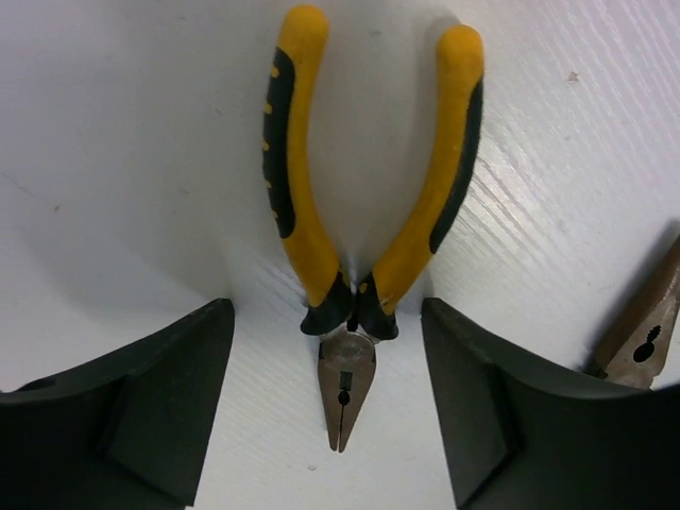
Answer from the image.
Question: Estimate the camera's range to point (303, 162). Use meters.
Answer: About 0.110 meters from the camera.

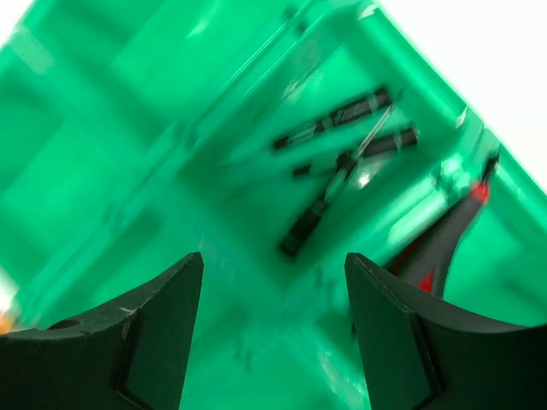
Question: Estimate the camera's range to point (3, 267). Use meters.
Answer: About 0.266 meters from the camera.

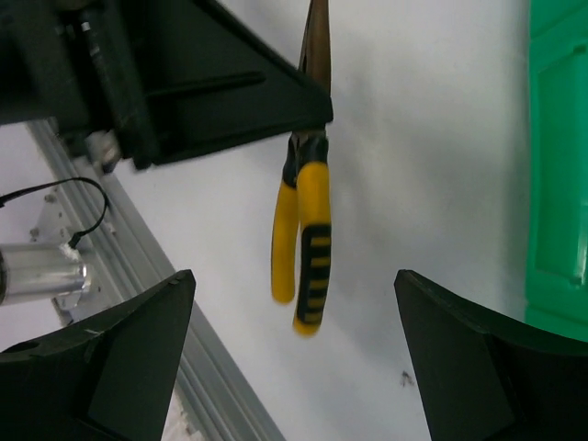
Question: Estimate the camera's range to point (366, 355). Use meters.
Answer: About 0.239 meters from the camera.

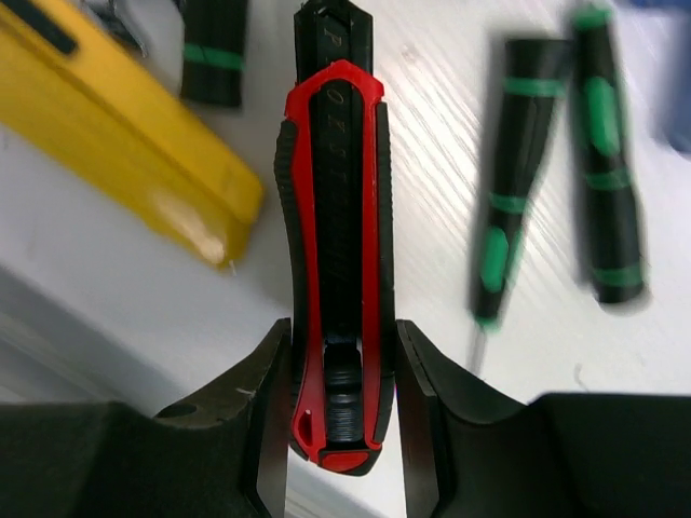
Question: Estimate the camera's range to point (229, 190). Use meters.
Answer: About 0.131 meters from the camera.

